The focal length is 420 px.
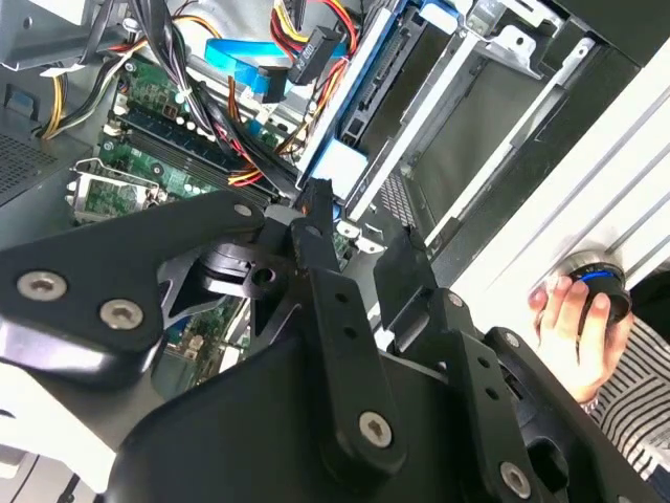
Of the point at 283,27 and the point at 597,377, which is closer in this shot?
the point at 283,27

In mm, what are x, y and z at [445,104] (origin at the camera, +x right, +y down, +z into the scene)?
(93, -121, 344)

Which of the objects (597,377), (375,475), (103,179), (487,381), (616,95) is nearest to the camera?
(375,475)

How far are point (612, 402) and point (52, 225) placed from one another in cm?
80.4

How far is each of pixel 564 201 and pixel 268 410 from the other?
16.13 inches

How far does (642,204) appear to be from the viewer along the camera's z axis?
1.296 feet

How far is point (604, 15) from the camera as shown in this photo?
0.530 feet

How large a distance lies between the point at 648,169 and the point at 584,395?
9.75 inches

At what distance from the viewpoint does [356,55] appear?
19.9 cm

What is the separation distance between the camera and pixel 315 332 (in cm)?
7.9

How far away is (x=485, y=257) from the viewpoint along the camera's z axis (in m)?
0.429

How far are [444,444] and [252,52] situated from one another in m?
0.221

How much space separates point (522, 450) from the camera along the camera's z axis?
0.073 metres

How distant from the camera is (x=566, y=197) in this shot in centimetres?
39.2

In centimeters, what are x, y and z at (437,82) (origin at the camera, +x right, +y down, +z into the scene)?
(4.9, -7.9, 19.6)

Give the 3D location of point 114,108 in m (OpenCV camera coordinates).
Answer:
(-0.173, -0.112, 0.326)

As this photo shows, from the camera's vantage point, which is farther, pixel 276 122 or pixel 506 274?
pixel 506 274

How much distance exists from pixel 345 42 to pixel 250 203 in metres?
0.173

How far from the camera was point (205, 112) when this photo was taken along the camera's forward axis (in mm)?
287

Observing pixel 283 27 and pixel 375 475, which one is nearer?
pixel 375 475

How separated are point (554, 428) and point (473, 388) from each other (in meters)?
0.030

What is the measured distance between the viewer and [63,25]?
0.227m

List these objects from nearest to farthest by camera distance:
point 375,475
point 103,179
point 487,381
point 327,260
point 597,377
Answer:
point 375,475 → point 487,381 → point 327,260 → point 103,179 → point 597,377
